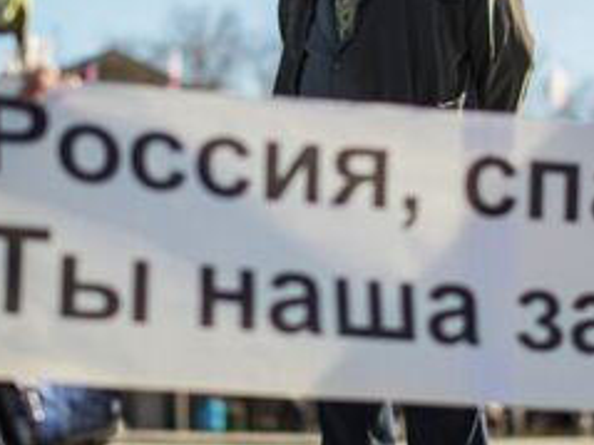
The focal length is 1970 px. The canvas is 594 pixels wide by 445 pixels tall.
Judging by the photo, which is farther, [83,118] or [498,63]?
[498,63]

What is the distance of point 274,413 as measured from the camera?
33387 millimetres

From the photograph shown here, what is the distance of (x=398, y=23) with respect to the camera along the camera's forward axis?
5.33 m

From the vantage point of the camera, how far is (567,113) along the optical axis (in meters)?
46.1

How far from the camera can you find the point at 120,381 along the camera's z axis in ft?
9.97

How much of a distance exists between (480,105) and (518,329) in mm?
2259

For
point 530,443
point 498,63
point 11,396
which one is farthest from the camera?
point 530,443

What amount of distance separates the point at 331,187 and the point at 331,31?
7.48 ft

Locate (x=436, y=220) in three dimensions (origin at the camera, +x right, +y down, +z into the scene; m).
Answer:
(0.23, 0.00, 3.25)

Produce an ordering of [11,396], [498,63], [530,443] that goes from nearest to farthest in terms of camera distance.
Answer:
1. [11,396]
2. [498,63]
3. [530,443]

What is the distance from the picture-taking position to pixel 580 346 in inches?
130

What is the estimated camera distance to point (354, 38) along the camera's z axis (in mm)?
5389

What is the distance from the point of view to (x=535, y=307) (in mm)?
3276

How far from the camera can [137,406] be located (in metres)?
41.1

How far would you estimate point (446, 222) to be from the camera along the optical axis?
3.26m

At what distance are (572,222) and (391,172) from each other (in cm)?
33

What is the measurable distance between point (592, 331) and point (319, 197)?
52 cm

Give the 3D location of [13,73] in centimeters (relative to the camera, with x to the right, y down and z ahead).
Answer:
(-44, -23, 308)

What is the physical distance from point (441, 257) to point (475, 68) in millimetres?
2242

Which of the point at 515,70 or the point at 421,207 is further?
the point at 515,70

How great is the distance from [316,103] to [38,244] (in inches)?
20.8

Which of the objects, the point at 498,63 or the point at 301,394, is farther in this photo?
the point at 498,63

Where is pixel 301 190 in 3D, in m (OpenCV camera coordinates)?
(0.01, -0.05, 3.20)
